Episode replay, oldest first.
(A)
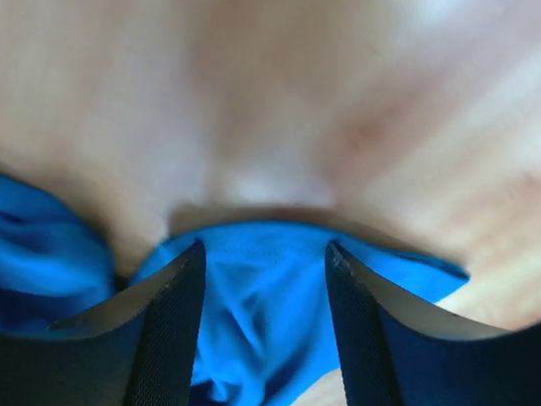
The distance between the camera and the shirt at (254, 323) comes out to 0.178 metres.
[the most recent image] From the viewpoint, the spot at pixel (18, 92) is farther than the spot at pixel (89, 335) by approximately 0.057 metres.
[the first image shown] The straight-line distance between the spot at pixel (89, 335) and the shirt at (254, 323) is 0.122 metres.
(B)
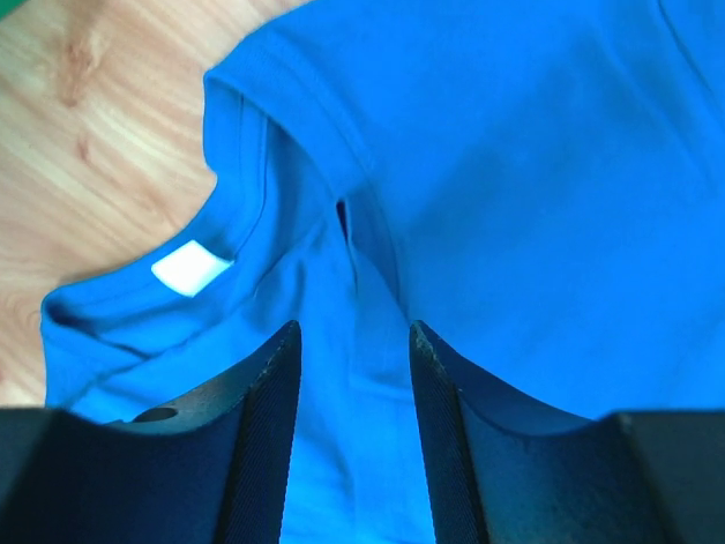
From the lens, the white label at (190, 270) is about 0.181 metres away.
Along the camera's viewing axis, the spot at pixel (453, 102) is 0.156 metres out.
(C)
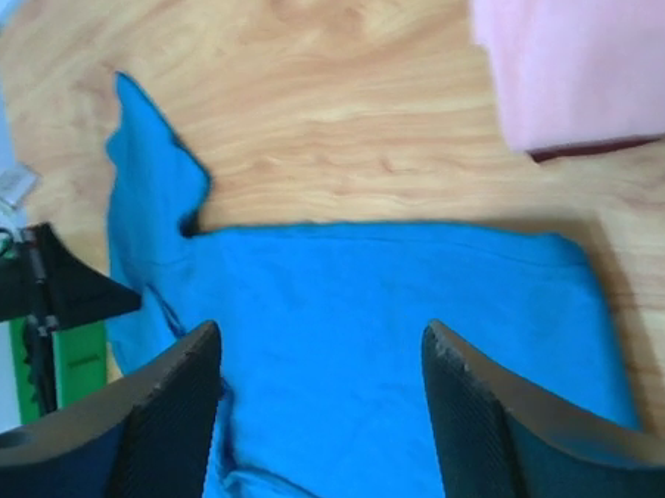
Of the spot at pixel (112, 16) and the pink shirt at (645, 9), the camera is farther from the spot at pixel (112, 16).
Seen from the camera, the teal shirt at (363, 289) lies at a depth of 0.322 metres.
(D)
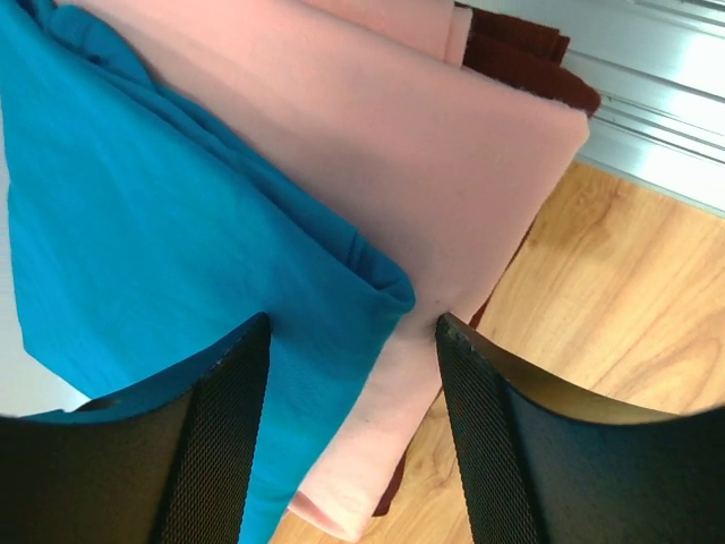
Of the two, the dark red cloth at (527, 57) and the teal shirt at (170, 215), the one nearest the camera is the dark red cloth.
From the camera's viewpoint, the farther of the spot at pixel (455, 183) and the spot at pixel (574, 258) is the spot at pixel (574, 258).
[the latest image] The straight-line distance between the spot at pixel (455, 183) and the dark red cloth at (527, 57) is 0.040 metres.
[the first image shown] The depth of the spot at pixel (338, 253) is 0.133 metres.
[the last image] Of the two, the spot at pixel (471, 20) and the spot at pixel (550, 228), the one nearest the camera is the spot at pixel (471, 20).
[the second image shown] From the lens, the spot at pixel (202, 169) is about 0.180 metres away.
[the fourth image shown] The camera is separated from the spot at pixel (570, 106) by 0.114 metres.
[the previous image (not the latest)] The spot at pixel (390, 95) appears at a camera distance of 0.285 metres.
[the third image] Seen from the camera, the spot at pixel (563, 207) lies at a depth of 0.226 metres.
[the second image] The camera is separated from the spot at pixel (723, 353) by 0.170 metres.
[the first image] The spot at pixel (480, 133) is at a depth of 0.114 metres.
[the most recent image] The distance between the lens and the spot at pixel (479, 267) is 0.134 metres.
